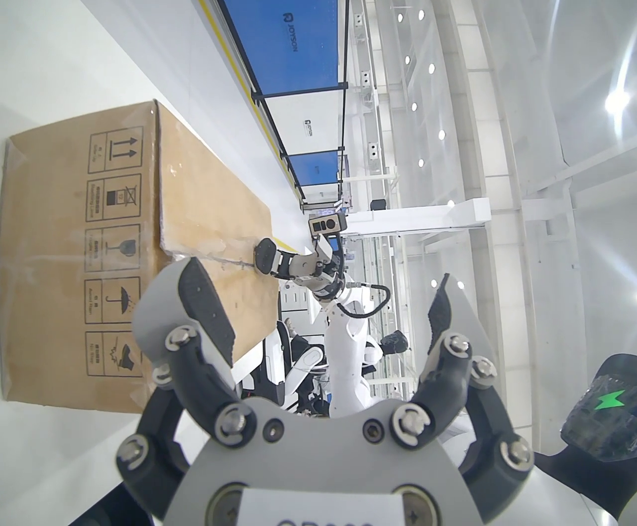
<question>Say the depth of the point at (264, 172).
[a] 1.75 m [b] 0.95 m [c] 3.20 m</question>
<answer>c</answer>
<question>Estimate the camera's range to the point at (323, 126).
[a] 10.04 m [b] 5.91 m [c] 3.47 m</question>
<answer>c</answer>
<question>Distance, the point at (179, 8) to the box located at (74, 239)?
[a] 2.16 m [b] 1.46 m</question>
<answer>a</answer>
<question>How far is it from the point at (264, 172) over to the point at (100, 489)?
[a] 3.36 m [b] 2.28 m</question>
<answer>a</answer>
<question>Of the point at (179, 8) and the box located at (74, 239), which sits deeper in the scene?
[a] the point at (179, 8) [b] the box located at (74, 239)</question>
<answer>a</answer>
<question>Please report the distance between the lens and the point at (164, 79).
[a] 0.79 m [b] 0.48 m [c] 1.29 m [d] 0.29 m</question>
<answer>c</answer>
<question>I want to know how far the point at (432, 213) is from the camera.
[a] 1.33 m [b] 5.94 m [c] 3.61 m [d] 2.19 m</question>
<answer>b</answer>
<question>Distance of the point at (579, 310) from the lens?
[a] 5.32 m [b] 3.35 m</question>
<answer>b</answer>
